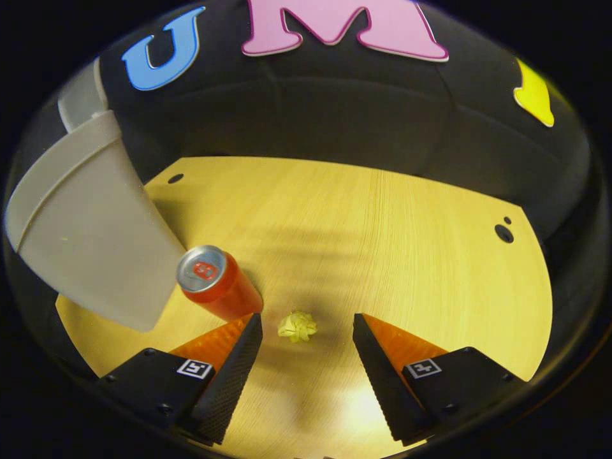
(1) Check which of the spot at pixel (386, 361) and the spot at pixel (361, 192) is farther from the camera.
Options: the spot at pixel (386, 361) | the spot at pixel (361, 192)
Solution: the spot at pixel (361, 192)
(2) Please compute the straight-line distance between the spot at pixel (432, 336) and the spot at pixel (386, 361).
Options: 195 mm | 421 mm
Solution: 195 mm
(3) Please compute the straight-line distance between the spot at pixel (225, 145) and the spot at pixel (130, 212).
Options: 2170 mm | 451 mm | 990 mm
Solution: 451 mm
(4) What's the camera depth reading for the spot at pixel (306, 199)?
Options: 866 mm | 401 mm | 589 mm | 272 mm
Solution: 401 mm
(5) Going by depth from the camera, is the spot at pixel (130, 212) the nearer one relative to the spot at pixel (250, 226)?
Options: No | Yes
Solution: Yes
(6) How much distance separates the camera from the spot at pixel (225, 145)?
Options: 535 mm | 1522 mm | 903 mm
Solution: 535 mm
